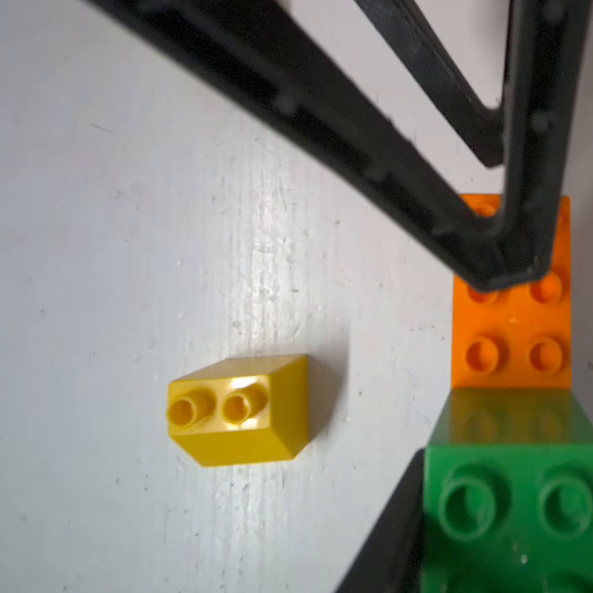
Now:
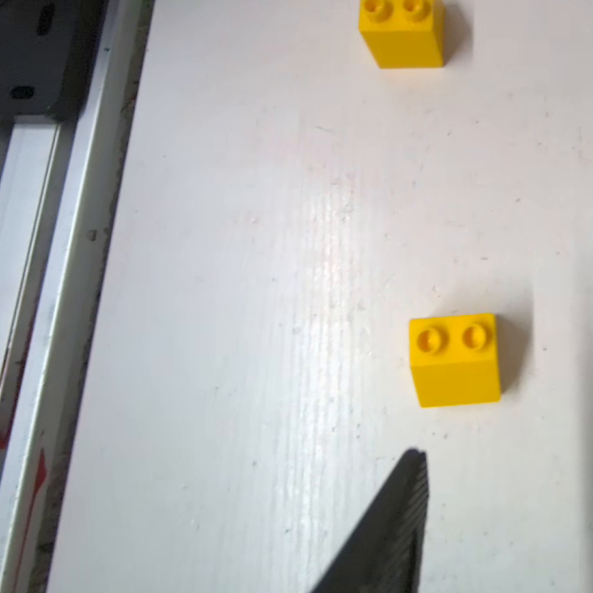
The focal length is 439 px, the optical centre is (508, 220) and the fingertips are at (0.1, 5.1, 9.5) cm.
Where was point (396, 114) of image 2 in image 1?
[193, 114]
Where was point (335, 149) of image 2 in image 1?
[117, 155]
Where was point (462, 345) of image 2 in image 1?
[224, 416]
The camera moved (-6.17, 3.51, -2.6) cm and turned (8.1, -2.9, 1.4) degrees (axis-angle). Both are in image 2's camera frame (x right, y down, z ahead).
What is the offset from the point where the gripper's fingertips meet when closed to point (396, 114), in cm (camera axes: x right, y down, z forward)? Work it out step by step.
Same point in image 1: (193, 114)
Lens distortion: small
Without the rotation = (193, 114) rotated by (-8.1, 2.9, -1.4) degrees = (230, 187)
Shift in x = 230 - 396 = -166 px
Pixels from centre = 230 - 508 = -278 px
Depth = (focal length * move right - pixels from centre * move ahead) / shift = (439 * (-6.17) - (-278) * (-2.6)) / (-166) = (-2708.63 - 722.8) / (-166) = -3431.43 / (-166) = 20.7 cm
Right of the camera ~ -5.3 cm
Down from the camera ~ -4.7 cm
Offset = (right, down, depth) - fingertips = (-5.3, -4.7, 20.7) - (0.1, 5.1, 9.5) = (-5.4, -9.8, 11.2) cm
Is that point where the fingertips would close? no
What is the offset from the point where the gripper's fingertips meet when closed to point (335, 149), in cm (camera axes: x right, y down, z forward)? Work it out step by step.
Same point in image 1: (117, 155)
Lens distortion: small
Without the rotation = (117, 155) rotated by (-8.1, 2.9, -1.4) degrees = (158, 228)
Shift in x = 158 - 335 = -177 px
Pixels from centre = 158 - 508 = -350 px
Depth = (focal length * move right - pixels from centre * move ahead) / shift = (439 * (-6.17) - (-350) * (-2.6)) / (-177) = (-2708.63 - 910) / (-177) = -3618.63 / (-177) = 20.4 cm
Right of the camera ~ -8.1 cm
Down from the camera ~ -3.1 cm
Offset = (right, down, depth) - fingertips = (-8.1, -3.1, 20.4) - (0.1, 5.1, 9.5) = (-8.2, -8.2, 10.9) cm
Is that point where the fingertips would close? no
